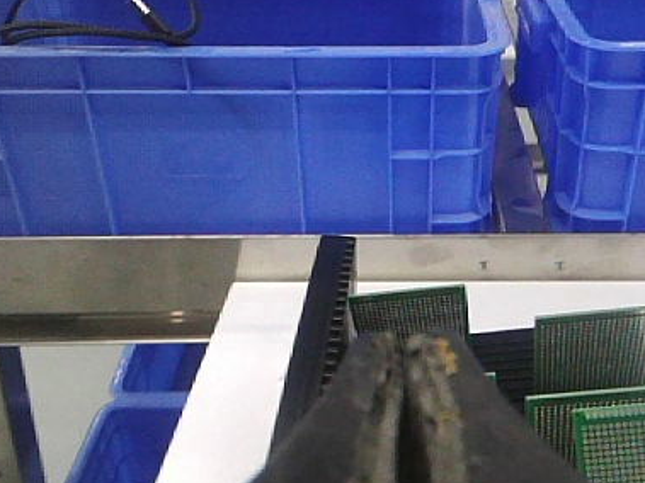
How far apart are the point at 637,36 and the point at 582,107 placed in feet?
1.05

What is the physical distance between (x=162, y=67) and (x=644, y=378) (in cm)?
35.0

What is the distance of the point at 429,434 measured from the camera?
0.10 metres

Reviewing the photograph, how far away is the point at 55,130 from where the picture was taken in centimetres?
58.6

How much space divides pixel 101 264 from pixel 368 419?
565 millimetres

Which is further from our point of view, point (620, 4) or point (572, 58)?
point (620, 4)

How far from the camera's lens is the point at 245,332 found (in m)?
0.56

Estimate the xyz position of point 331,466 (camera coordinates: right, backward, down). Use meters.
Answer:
(0.001, -0.081, 0.021)

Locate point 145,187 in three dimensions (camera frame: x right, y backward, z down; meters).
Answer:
(-0.125, -0.610, -0.039)

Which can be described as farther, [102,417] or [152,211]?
[102,417]

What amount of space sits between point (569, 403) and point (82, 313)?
44.4 centimetres

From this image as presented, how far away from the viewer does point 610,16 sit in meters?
0.81

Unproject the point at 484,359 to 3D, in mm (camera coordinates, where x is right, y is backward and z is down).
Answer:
(92, -473, 67)

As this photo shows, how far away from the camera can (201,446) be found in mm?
464

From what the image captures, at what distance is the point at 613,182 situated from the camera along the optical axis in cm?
58.3

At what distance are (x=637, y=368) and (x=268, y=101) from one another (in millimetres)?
293

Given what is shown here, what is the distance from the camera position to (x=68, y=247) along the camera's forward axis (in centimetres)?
62.6

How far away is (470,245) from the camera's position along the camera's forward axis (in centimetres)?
60.8

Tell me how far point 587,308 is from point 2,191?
1.385 feet

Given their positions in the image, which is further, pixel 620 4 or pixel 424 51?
pixel 620 4

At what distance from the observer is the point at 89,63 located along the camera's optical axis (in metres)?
0.55

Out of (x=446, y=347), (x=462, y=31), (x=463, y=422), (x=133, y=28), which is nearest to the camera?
(x=463, y=422)

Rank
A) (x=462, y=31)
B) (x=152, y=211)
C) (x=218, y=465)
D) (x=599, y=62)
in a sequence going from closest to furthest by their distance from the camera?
1. (x=218, y=465)
2. (x=599, y=62)
3. (x=152, y=211)
4. (x=462, y=31)
